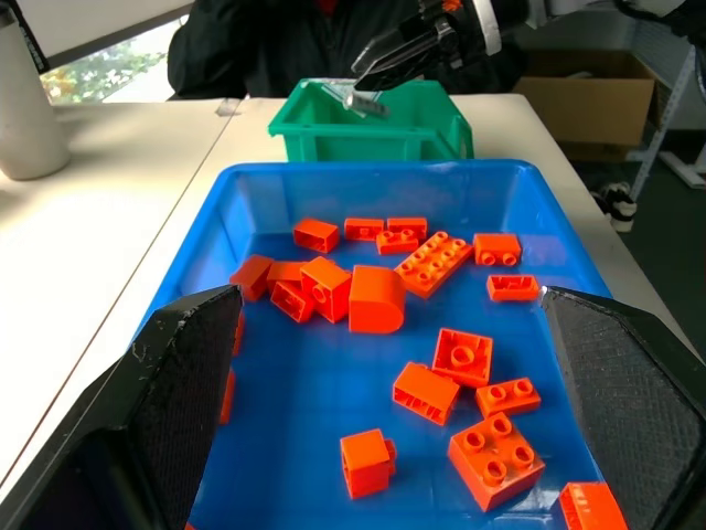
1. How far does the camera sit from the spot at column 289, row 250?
342 millimetres
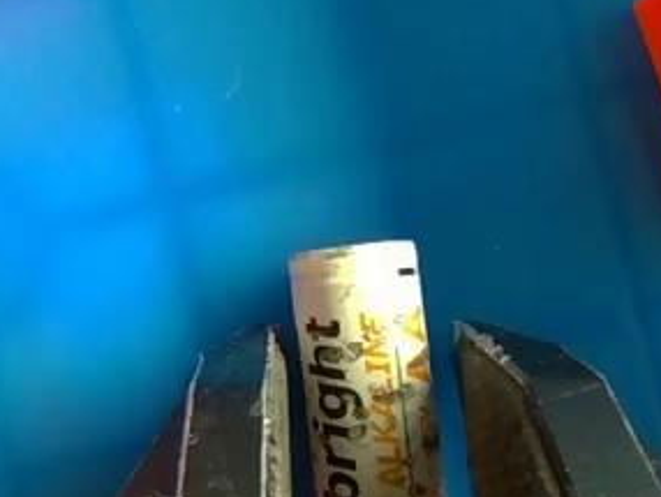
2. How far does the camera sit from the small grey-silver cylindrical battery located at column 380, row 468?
92 millimetres
